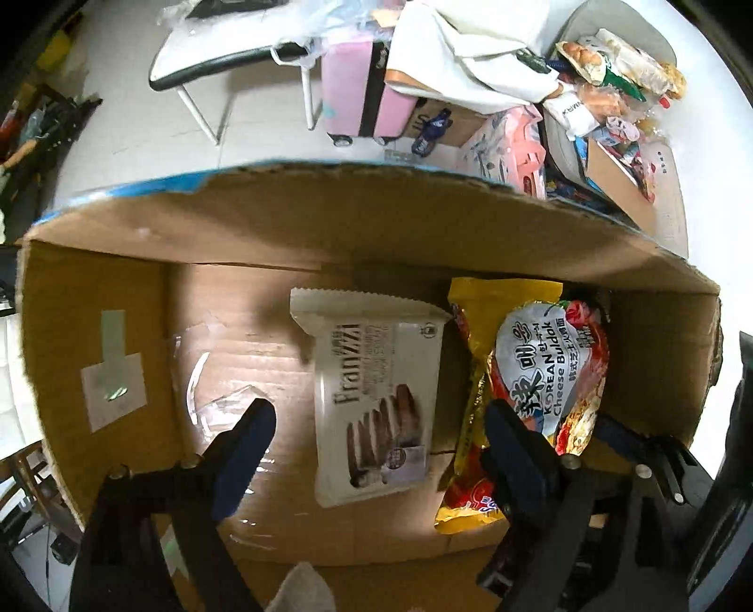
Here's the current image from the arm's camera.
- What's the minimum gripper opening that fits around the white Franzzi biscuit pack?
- around 5.7 cm
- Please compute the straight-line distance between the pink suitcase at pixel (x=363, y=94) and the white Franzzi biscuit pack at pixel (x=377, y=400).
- around 65.0 cm
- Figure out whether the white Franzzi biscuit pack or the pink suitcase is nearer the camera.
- the white Franzzi biscuit pack
